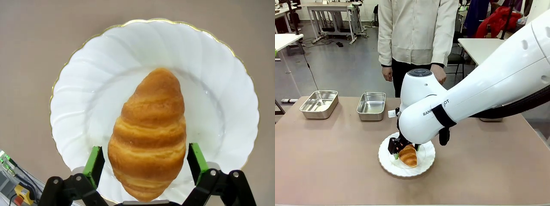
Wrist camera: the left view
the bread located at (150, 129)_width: 61 millimeters
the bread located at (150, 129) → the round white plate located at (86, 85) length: 69 millimeters
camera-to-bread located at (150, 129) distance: 111 millimeters
